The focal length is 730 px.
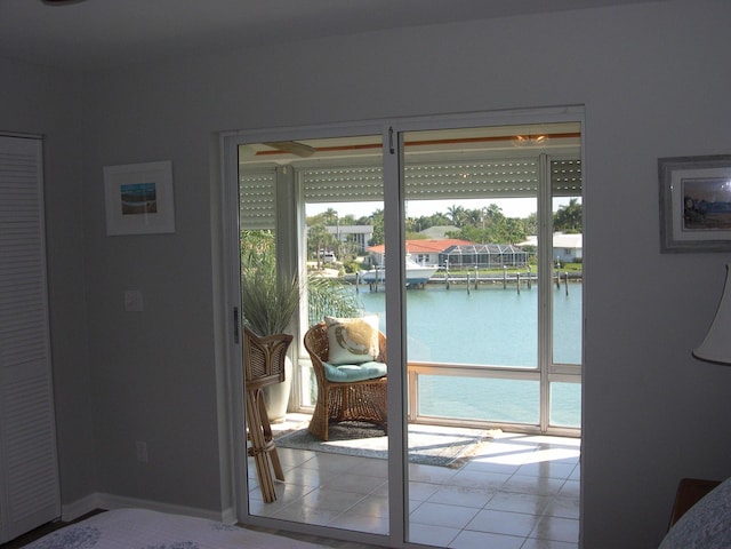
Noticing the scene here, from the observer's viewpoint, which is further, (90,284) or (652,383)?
(90,284)

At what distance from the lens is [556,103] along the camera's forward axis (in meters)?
3.14

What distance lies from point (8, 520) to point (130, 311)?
120 centimetres

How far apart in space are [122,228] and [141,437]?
3.82 ft

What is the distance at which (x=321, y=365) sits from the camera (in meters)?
3.70

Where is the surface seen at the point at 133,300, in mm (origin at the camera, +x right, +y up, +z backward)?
(-1279, -141, -4043)

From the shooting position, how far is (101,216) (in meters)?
4.09

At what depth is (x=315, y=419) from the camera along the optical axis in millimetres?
3701

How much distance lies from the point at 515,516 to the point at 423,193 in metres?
1.60

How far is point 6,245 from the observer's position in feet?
12.1

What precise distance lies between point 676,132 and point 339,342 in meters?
1.80

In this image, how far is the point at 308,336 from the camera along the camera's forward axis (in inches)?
147

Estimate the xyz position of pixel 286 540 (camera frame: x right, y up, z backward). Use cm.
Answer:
(-23, -76, -211)

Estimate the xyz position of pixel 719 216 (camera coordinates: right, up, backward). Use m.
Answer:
(1.41, 0.23, -2.93)

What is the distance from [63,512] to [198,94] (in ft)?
7.78

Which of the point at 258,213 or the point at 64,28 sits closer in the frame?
the point at 64,28

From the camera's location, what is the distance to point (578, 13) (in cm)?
307

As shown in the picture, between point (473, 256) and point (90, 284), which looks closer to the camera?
point (473, 256)

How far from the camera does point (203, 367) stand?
388cm

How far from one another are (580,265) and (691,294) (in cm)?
47

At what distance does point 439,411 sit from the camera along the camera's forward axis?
355 centimetres
